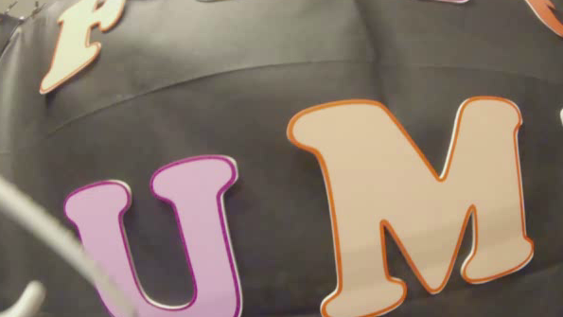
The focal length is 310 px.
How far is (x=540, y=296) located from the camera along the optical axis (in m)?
0.298

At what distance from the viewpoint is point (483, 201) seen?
339 millimetres

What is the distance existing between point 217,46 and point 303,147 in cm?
23.5

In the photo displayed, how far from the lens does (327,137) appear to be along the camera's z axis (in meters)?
0.353

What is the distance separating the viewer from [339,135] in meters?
0.354

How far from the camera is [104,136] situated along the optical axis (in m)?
0.406

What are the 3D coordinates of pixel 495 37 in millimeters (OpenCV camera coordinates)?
(397, -309, 439)

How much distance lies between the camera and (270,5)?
0.462 metres

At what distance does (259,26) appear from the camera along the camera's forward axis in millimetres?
440

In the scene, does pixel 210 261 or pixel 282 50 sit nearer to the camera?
pixel 210 261

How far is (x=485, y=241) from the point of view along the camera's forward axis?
0.328 meters

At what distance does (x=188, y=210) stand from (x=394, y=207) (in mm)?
256

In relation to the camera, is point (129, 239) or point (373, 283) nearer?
point (373, 283)

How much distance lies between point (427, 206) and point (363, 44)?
11.36 inches

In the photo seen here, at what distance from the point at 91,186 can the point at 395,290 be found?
0.468 metres

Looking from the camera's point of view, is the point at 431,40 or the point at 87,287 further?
the point at 431,40

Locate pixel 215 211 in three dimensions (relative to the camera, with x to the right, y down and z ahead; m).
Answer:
(-0.082, 0.071, 0.358)

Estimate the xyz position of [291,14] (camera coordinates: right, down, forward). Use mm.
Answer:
(11, -278, 451)

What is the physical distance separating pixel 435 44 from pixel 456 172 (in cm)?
25.6

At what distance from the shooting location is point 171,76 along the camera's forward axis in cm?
41.5

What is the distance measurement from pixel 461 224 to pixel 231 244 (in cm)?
30.0
